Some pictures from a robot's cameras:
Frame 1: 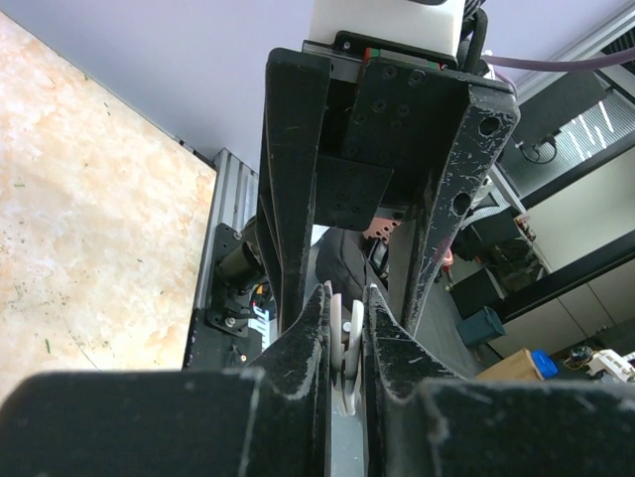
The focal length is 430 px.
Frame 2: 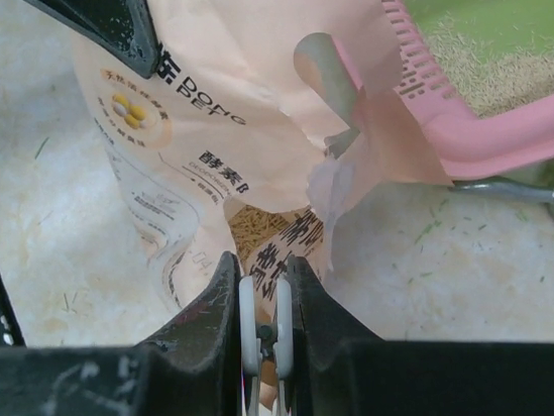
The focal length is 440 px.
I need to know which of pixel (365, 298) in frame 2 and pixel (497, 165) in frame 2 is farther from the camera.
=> Pixel (365, 298) in frame 2
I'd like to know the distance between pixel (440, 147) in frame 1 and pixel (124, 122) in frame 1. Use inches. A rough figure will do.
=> 25 inches
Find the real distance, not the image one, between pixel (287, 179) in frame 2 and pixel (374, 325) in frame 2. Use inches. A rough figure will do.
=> 9 inches
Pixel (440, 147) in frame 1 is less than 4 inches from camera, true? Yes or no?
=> No
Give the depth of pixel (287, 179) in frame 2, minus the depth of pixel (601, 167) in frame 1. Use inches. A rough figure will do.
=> -144 inches
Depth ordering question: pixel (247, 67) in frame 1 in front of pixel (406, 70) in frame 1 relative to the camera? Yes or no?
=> No
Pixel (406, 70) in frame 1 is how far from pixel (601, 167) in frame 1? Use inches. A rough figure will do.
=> 182 inches
